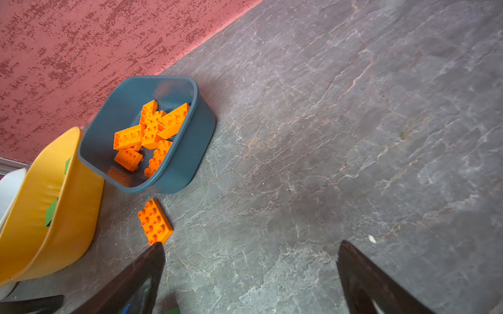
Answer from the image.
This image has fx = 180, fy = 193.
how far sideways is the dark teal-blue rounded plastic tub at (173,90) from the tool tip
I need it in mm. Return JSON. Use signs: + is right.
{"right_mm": -123}
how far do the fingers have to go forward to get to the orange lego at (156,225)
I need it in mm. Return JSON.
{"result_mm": 115}
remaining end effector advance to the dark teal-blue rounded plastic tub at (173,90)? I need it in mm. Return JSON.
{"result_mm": 252}
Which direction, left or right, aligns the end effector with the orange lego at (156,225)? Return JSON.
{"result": "left"}
